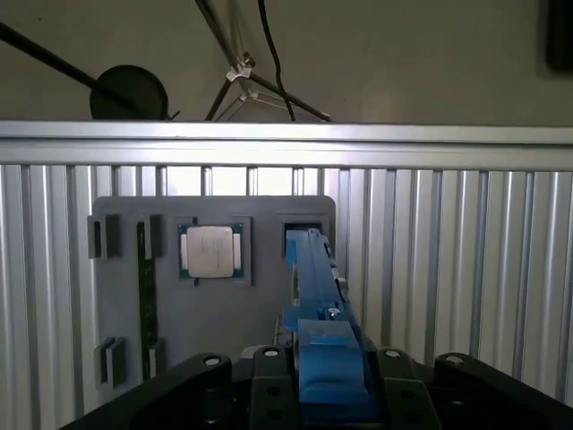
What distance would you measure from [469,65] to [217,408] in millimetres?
1247

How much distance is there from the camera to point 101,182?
307 millimetres

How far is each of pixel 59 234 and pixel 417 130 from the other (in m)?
0.327

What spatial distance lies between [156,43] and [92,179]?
0.932 metres

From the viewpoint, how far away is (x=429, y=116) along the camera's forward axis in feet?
3.525

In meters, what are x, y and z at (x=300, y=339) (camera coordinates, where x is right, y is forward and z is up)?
(0.004, 0.109, -0.036)

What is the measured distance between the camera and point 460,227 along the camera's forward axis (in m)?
0.313

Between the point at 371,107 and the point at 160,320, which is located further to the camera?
the point at 371,107

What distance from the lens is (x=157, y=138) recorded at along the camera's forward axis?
30.7 centimetres

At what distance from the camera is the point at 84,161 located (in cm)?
30.6

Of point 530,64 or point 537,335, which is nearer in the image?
point 537,335

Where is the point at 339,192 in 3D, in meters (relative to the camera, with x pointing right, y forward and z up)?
(0.047, 0.311, 0.024)

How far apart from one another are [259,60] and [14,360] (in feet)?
3.211

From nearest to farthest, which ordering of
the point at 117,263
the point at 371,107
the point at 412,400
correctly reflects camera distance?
the point at 412,400 < the point at 117,263 < the point at 371,107

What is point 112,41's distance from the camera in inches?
41.88

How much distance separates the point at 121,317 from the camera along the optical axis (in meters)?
0.301

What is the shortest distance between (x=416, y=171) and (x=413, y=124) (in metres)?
0.040

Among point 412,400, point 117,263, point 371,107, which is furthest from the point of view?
point 371,107

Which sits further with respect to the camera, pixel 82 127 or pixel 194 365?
pixel 82 127

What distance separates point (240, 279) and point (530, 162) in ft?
0.901

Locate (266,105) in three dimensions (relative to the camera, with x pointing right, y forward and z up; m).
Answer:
(-0.056, 1.012, 0.328)

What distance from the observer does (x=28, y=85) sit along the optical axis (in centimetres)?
108.0

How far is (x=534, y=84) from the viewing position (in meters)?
1.074
